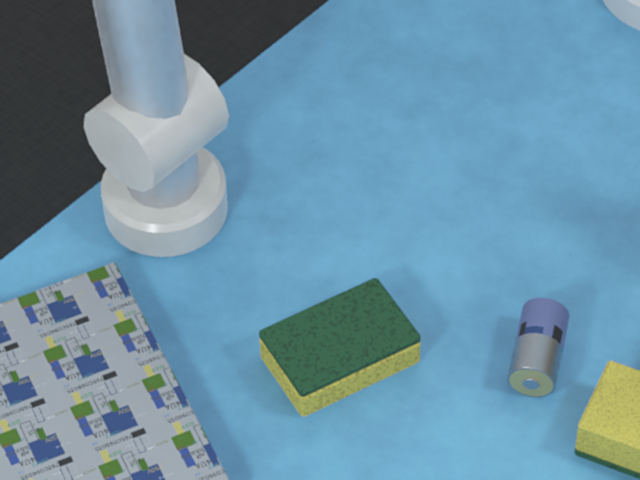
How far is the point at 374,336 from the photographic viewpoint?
1.437 m

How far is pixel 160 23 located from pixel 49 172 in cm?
123.3

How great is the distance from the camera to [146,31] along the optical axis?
4.525 ft

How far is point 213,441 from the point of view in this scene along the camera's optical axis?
1.421m

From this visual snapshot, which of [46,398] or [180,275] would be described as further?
[180,275]

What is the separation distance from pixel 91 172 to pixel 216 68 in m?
0.227

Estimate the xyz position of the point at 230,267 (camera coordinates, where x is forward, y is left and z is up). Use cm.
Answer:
(151.5, 6.4, -2.0)

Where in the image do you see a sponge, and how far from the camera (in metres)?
(339,346), 1.432 metres

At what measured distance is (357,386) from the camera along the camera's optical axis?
1.438m

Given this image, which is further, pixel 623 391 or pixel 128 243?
pixel 128 243

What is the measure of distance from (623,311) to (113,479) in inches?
14.86

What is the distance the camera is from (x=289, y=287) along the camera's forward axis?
1.503 metres

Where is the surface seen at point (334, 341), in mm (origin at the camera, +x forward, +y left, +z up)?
(1435, -10, -68)

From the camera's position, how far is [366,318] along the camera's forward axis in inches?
56.96

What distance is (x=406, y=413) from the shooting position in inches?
56.42

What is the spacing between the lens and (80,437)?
1394 millimetres

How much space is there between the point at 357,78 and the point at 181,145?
0.227 metres
